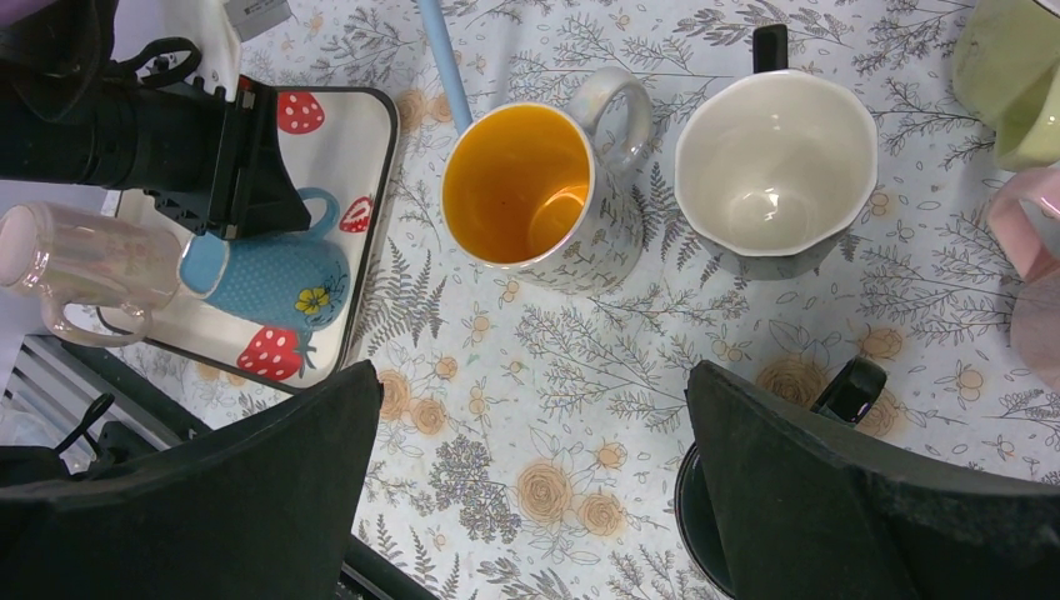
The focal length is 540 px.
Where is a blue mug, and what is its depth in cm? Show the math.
Position in the image: (274, 278)
Endpoints: (212, 304), (338, 246)
Size in pixels = sqrt((338 - 212)**2 + (304 - 246)**2) = 139 px
Real size ~ 10.8 cm
Distance = focal length * real size / size in pixels = 540 * 10.8 / 139 = 42.0 cm
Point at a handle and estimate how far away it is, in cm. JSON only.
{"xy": [613, 81], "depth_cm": 27.4}
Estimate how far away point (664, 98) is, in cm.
37.0
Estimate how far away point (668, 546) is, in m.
0.334
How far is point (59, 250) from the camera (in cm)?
45.0
